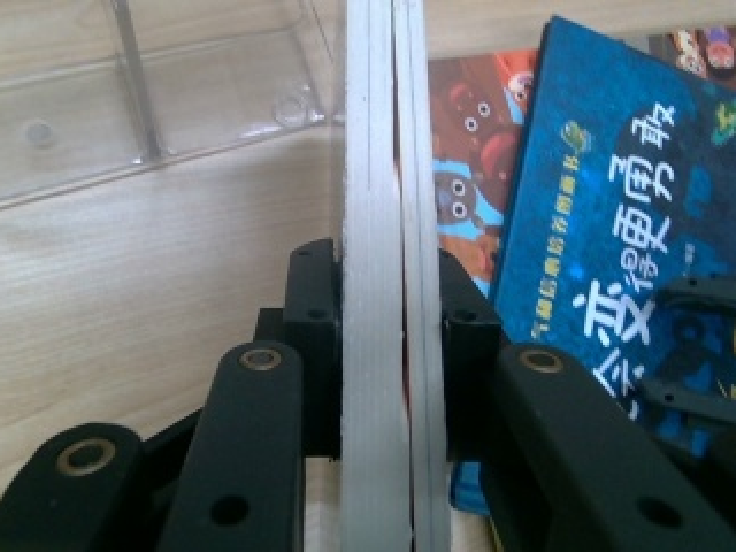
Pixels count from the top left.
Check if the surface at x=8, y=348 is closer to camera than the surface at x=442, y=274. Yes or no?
No
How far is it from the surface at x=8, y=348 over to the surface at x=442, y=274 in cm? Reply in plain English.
That's roughly 17.2 centimeters.
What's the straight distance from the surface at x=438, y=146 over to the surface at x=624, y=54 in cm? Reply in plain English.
The distance is about 10.3 centimeters.
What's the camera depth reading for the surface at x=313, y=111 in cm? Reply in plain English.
Looks like 22.1 centimeters.
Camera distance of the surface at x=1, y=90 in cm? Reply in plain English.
The surface at x=1, y=90 sits about 18.2 centimeters away.
